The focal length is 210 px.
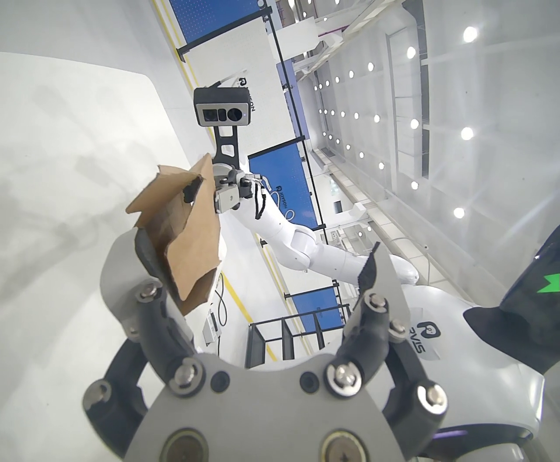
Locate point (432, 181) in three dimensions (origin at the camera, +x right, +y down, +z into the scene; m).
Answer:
(3.299, -1.070, 4.059)

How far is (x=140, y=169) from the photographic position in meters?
0.44

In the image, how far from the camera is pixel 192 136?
222.5 centimetres

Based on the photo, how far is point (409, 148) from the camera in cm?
436.2

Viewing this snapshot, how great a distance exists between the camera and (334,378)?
0.06m

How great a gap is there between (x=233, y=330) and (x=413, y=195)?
492.3 centimetres

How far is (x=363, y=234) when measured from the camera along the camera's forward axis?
5.81 m

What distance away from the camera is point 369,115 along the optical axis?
17.157ft

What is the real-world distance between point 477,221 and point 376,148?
297.0 centimetres

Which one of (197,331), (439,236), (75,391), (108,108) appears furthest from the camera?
(439,236)

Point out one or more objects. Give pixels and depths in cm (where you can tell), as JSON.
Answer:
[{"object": "black metal railing", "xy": [280, 337]}, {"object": "white gridded ceiling", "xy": [438, 132], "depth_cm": 356.8}]

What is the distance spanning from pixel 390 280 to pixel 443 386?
353 mm

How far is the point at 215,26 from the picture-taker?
88.11 inches

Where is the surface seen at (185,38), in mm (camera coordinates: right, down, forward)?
(-961, -2290, 2301)

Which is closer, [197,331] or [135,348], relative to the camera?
[135,348]

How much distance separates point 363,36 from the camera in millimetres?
4393

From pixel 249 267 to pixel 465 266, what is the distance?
412.3 centimetres

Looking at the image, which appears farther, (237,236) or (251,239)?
(251,239)
